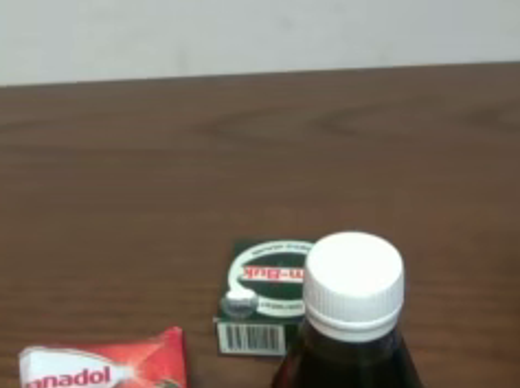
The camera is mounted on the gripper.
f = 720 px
Seen from the camera, the white cap lies at a depth of 214 mm.
The white cap has a width of 29 mm.
